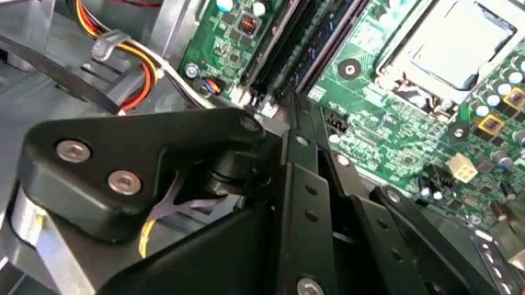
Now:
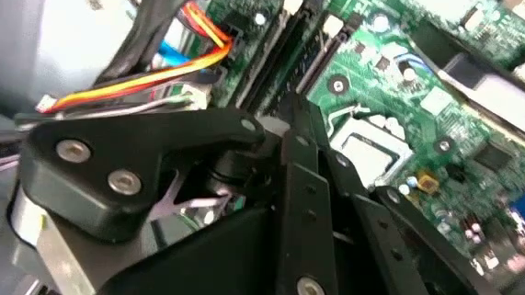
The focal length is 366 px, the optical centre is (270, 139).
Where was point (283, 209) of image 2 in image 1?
on the gripper
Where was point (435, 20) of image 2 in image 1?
out of view
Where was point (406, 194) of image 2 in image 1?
[517, 85]
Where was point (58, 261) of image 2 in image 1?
on the gripper
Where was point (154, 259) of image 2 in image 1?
on the gripper
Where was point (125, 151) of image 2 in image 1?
on the gripper
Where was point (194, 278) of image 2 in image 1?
on the gripper
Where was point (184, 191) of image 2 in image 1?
on the gripper
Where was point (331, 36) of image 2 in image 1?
out of view
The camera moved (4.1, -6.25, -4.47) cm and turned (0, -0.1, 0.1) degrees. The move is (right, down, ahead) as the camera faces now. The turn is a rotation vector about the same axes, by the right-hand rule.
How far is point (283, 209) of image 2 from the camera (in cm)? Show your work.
Match in image 1: it moves with the camera, so can't triangulate
Estimated depth: about 8.3 cm
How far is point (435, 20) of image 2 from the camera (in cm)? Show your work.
Match in image 1: out of view, so can't triangulate
Estimated depth: about 17.9 cm
